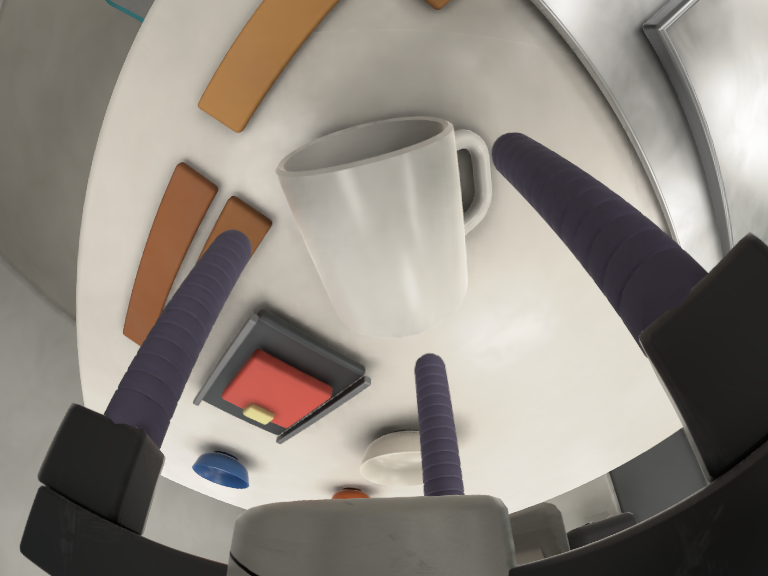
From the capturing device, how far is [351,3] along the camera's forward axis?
5.12 inches

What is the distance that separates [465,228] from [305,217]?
0.102 m

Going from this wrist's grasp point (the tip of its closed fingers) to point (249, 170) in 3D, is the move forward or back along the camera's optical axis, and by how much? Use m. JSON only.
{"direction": "forward", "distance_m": 0.049}

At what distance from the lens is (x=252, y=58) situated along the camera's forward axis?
140 millimetres

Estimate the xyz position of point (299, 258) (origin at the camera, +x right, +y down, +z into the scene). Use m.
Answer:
(-0.060, -0.021, 0.230)

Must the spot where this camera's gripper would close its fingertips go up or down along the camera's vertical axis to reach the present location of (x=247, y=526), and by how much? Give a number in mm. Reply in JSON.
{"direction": "down", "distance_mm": 48}

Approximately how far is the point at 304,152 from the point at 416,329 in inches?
4.29

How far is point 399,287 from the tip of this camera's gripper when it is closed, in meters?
0.012

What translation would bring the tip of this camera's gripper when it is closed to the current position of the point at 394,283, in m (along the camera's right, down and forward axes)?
(0.002, 0.010, 0.001)

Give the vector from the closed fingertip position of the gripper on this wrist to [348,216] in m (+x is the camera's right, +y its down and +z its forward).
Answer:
(-0.016, -0.015, -0.019)

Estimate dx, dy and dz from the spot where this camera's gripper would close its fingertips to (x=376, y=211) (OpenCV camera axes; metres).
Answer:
(-0.005, -0.017, -0.021)

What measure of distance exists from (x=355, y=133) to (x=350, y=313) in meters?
0.101

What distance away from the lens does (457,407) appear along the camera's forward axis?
347mm

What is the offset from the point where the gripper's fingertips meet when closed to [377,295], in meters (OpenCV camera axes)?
(-0.005, 0.015, 0.006)

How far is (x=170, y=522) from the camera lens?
50.79 inches

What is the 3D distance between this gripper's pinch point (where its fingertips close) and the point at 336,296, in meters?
0.037

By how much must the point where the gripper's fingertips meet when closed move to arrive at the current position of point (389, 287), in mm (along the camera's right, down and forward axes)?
(0, 11, 3)

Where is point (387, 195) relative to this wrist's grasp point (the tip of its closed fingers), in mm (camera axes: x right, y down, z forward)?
(-1, -22, -24)

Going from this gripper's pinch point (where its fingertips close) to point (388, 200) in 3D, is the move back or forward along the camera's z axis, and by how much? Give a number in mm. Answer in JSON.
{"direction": "back", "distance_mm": 23}

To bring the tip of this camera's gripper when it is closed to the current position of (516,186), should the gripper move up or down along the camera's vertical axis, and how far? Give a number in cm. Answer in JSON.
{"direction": "up", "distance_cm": 1.8}
